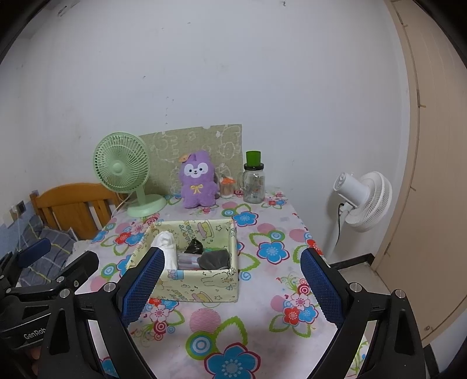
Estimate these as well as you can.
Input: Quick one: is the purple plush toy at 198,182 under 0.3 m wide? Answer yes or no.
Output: Yes
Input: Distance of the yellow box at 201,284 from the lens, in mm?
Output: Approximately 270 mm
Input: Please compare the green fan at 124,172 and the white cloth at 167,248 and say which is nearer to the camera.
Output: The white cloth
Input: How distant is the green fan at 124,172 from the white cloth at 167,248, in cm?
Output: Approximately 34.4 cm
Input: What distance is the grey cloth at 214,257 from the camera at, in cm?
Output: Approximately 29.5 cm
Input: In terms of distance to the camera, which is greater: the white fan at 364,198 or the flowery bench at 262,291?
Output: The white fan
